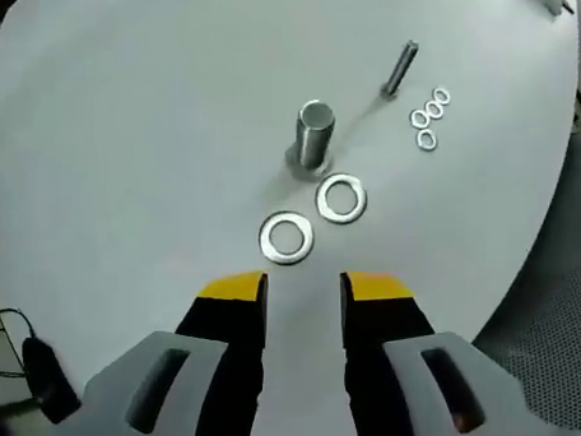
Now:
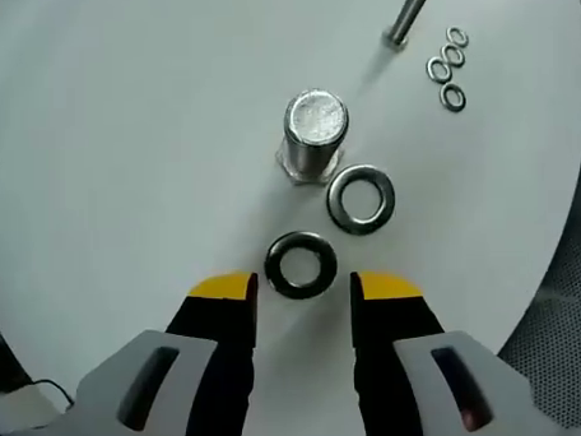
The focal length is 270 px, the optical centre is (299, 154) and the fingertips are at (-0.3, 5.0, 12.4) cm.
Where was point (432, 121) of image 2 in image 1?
[408, 156]
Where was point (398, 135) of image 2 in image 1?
[377, 160]
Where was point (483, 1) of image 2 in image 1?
[473, 71]
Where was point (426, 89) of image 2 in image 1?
[406, 132]
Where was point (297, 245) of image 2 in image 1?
[286, 222]
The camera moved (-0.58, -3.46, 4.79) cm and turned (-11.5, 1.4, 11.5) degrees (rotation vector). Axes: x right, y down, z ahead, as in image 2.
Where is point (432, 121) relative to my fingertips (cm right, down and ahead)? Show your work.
In image 1: (408, 156)
Lens distortion: significant, but it mostly cancels in the depth
Without the rotation = (408, 156) rotated by (11.5, -1.4, -11.5) degrees = (396, 80)
Shift in y = 80 - 121 = -41 px
Pixels from centre = 80 - 154 = -74 px
Depth = (focal length * move down - pixels from centre * move ahead) / shift = (270 * (-3.46) - (-74) * 4.79) / (-41) = (-934.2 - (-354.46)) / (-41) = -579.74 / (-41) = 14.1 cm
Right of the camera ~ 7.6 cm
Down from the camera ~ -1.9 cm
From the fingertips = (right, down, depth) - fingertips = (7.6, -1.9, 14.1) - (-0.3, 5.0, 12.4) = (7.9, -6.9, 1.7) cm
Between the fingers? no
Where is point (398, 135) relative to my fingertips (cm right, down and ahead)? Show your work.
In image 1: (377, 160)
Lens distortion: small
Without the rotation = (377, 160) rotated by (11.5, -1.4, -11.5) degrees = (366, 90)
Shift in y = 90 - 135 = -45 px
Pixels from centre = 90 - 154 = -64 px
Depth = (focal length * move down - pixels from centre * move ahead) / shift = (270 * (-3.46) - (-64) * 4.79) / (-45) = (-934.2 - (-306.56)) / (-45) = -627.64 / (-45) = 13.9 cm
Right of the camera ~ 5.3 cm
Down from the camera ~ -1.0 cm
From the fingertips = (right, down, depth) - fingertips = (5.3, -1.0, 13.9) - (-0.3, 5.0, 12.4) = (5.6, -6.0, 1.5) cm
Between the fingers? no
